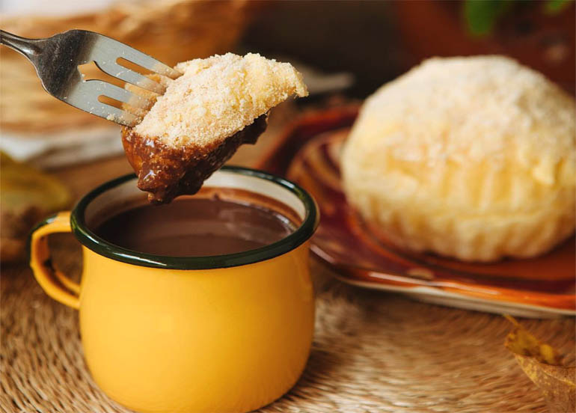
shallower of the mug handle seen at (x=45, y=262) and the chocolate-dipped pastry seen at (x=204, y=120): The chocolate-dipped pastry.
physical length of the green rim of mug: 8 cm.
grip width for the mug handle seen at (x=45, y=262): 2 cm.
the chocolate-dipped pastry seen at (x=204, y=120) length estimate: 6 cm.
